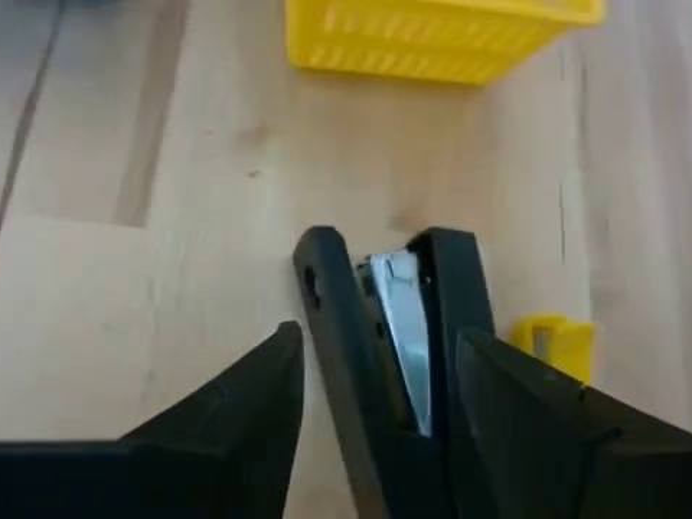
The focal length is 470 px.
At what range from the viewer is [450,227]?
187 mm

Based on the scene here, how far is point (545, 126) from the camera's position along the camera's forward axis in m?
0.214

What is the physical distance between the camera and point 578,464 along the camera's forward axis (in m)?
0.061

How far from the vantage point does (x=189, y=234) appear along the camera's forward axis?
0.161 metres

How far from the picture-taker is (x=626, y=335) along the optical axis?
19.6cm

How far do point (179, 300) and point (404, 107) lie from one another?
11.9 cm

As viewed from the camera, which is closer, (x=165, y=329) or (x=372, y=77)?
(x=165, y=329)

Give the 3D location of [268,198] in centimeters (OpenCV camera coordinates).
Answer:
(-2.8, -2.2, 17.2)

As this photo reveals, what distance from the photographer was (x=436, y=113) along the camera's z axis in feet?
0.657

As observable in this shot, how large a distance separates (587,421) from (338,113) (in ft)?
0.503

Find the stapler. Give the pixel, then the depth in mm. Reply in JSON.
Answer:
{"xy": [389, 339], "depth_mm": 155}

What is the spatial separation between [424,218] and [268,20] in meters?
0.104

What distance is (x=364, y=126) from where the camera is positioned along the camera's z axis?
0.190 m

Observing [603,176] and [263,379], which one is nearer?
[263,379]

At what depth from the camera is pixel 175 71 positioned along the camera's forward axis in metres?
0.176

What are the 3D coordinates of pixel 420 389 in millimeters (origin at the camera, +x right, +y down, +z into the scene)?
(24, 42, 150)

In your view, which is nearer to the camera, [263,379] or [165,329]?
[263,379]

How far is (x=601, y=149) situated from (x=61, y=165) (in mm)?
226
